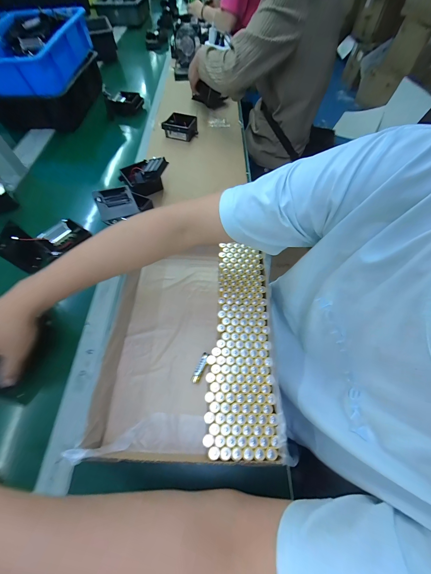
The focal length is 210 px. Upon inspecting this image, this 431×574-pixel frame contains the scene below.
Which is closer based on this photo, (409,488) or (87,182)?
(409,488)

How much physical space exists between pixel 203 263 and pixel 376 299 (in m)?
0.307

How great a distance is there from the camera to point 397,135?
0.606ft

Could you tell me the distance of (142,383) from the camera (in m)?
0.343

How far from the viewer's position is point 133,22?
4.720ft

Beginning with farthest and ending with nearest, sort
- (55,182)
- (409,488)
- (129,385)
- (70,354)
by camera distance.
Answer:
(55,182) > (70,354) > (129,385) > (409,488)

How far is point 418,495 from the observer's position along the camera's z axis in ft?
0.543

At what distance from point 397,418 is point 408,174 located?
0.212 metres

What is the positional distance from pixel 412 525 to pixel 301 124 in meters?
1.033

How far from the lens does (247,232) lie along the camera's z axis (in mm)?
274

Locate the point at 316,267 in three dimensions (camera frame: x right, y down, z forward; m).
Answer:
(0.131, -0.025, 0.279)

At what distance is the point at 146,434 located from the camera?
309 mm

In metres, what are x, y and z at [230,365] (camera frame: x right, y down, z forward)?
(0.022, 0.116, 0.315)

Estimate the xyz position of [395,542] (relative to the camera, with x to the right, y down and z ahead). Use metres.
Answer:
(0.137, 0.194, 0.163)

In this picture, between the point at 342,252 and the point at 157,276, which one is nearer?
the point at 342,252

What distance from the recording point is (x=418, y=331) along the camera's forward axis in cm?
16.8

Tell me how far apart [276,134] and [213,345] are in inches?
33.71

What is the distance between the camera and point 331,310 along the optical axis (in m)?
0.274

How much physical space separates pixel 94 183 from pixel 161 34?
97.8 cm

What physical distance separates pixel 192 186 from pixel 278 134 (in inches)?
17.98

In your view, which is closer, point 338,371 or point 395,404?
point 395,404

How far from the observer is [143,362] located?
0.359 meters

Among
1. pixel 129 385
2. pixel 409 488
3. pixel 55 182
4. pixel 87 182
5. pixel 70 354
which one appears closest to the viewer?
pixel 409 488
